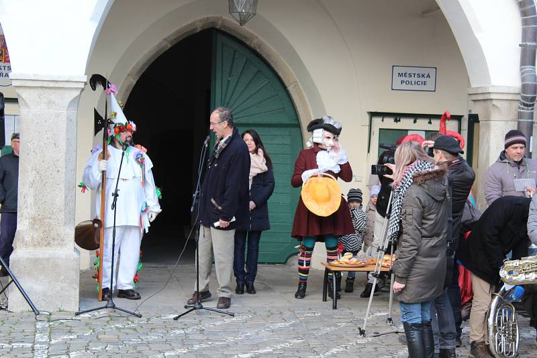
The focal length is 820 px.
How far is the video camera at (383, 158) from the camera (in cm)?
741.8
